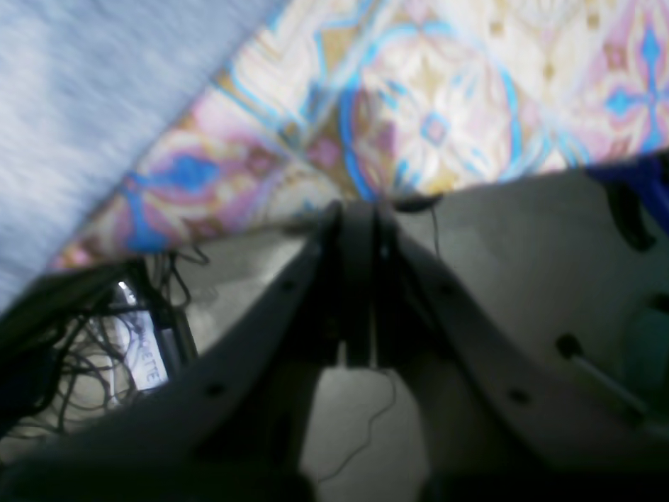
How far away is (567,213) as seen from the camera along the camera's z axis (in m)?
1.030

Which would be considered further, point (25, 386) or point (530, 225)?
point (530, 225)

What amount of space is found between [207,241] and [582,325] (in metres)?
1.229

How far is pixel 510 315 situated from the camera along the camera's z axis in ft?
3.374

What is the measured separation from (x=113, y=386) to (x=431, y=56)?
887mm

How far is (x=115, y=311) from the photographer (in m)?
0.788

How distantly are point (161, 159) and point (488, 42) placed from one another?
0.499ft

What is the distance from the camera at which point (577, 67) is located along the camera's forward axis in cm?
18.5

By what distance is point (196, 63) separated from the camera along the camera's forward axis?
0.498ft

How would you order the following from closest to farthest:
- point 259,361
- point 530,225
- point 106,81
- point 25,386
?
point 259,361, point 106,81, point 25,386, point 530,225

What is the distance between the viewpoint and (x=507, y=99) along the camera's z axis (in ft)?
0.589

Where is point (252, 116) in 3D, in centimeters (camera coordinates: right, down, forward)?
(-3.3, -5.4, 16.0)

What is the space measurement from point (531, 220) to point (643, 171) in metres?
0.824

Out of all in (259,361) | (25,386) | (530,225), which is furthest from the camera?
(530,225)

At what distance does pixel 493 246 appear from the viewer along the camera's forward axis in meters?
0.994

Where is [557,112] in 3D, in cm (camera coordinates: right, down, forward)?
(11.1, -6.9, 18.5)

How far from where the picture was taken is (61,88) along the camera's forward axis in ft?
0.469

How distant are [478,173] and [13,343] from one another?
16.83 inches

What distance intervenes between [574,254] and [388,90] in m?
1.102

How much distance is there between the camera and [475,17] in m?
0.172

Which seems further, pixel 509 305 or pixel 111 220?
pixel 509 305

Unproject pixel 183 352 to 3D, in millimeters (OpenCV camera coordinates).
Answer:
(-315, 213, 845)

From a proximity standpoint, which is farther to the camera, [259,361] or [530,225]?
[530,225]
